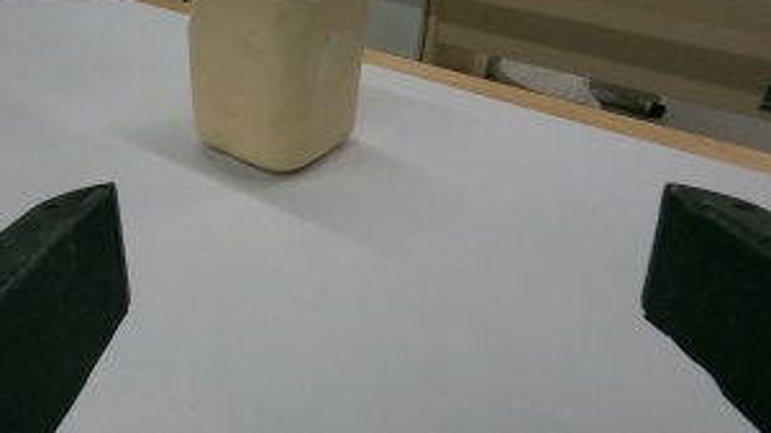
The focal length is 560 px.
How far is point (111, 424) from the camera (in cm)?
17.9
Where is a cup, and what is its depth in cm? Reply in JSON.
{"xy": [275, 55], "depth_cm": 27.7}
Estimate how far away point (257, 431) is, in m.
0.179
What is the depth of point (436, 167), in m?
0.341
